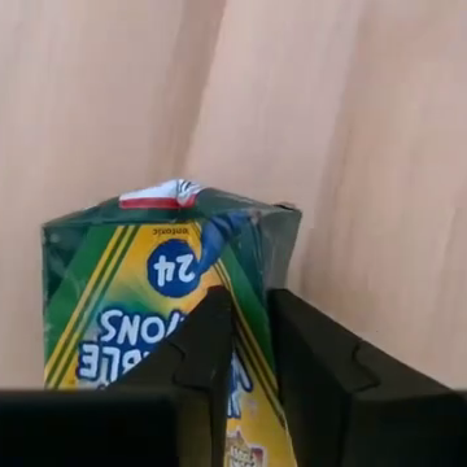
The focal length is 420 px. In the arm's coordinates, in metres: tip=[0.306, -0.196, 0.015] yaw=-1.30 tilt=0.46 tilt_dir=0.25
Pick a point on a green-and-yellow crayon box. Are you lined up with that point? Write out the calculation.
Green-and-yellow crayon box: pixel (165, 292)
Spot straight below the gripper: (252, 310)
Error right in the picture ≈ -0.021 m
Error up in the picture ≈ 0.005 m
Picture right, in the arm's axes = (cos(yaw), sin(yaw)) = (cos(-1.30), sin(-1.30)) = (0.267, -0.964)
Picture up, in the arm's axes = (-sin(yaw), cos(yaw)) = (0.964, 0.267)
Move = error right × picture right + error up × picture up = -0.021 × (0.267, -0.964) + 0.005 × (0.964, 0.267) = (-0.001, 0.022) m
Goal = tip + move = (0.306, -0.196) + (-0.001, 0.022) = (0.305, -0.174) m
Distance to move = √((-0.001)² + 0.022²) = 0.022 m
Lined up (within 0.02 m)? 0.022 ≥ 0.02, so no
